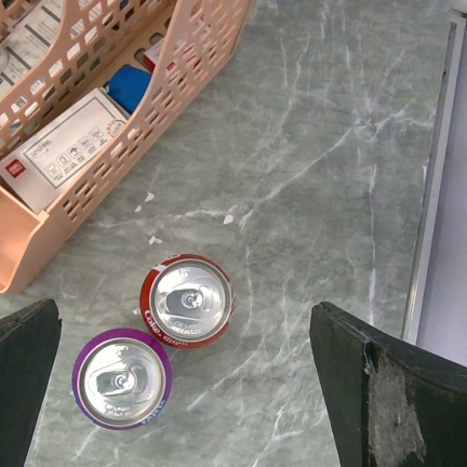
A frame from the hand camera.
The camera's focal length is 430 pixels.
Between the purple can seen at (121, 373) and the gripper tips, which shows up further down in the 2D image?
The purple can seen at (121, 373).
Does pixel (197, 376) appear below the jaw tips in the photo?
Yes.
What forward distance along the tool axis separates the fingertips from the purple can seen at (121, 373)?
29 mm.
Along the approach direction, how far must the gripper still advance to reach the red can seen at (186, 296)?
73 mm.
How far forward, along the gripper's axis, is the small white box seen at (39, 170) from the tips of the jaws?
193 mm.
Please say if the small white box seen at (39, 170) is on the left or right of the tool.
Left.
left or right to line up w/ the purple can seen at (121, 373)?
Left.
